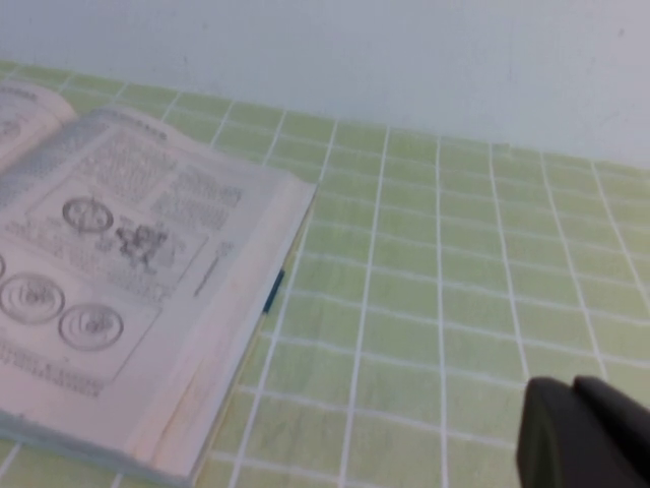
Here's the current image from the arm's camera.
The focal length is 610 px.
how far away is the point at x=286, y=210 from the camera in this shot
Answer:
Approximately 42.1 centimeters.
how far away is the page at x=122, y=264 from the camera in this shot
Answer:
Approximately 34.6 centimeters.
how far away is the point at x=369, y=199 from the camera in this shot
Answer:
Approximately 45.5 centimeters.
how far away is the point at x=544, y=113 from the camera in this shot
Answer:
Approximately 53.0 centimeters.
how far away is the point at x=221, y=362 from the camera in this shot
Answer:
Approximately 31.2 centimeters.
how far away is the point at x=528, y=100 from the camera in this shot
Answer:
Approximately 52.3 centimeters.
